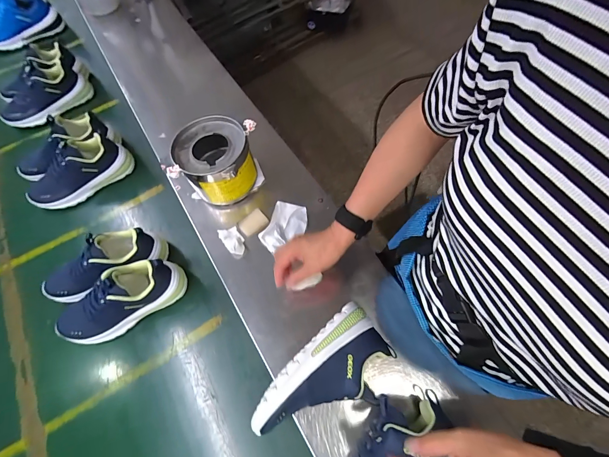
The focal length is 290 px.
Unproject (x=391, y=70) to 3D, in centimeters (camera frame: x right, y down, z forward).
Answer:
(49.2, -89.4, 167.4)

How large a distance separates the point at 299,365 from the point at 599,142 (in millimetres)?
372

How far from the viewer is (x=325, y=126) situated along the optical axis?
5.210ft

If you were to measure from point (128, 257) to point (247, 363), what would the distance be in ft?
0.931

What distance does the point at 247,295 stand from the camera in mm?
538

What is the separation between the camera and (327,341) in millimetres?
419

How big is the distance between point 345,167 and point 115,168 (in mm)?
1007

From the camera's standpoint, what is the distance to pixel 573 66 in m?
0.167

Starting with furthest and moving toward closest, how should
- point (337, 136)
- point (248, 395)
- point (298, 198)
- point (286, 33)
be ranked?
point (286, 33)
point (337, 136)
point (298, 198)
point (248, 395)

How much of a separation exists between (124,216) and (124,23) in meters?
0.770

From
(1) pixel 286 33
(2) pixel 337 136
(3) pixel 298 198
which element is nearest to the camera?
(3) pixel 298 198

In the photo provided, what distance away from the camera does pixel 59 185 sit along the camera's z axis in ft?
2.039

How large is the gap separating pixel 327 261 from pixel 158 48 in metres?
1.159

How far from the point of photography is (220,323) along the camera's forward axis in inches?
21.41

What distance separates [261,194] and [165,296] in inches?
10.64

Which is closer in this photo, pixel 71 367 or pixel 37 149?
pixel 71 367

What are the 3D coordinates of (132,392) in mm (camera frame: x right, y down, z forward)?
(-291, 278, 499)

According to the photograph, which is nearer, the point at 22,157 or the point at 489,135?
the point at 489,135

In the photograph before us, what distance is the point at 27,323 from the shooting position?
547mm

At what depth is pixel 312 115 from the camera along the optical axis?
5.333ft

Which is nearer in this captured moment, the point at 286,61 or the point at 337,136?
the point at 337,136

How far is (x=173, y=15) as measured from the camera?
41.91 inches

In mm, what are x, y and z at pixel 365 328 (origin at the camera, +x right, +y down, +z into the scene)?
(90, 149, 440)
